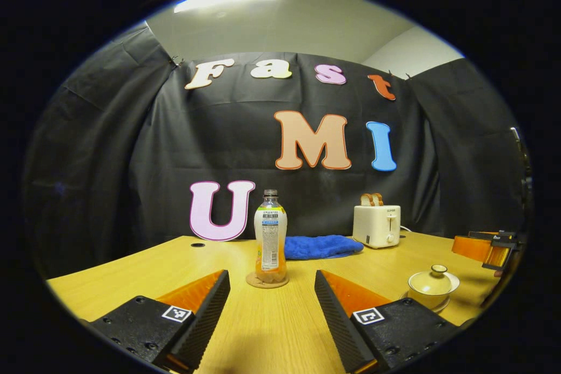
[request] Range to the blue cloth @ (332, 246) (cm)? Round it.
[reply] Approximately 49 centimetres.
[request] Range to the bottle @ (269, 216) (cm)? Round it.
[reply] Approximately 28 centimetres.
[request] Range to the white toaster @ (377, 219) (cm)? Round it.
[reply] Approximately 48 centimetres.
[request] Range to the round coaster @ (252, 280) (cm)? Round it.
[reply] Approximately 31 centimetres.
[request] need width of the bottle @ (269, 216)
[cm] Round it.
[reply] Approximately 5 centimetres.
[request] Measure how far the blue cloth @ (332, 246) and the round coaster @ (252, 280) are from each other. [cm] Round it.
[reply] Approximately 28 centimetres.
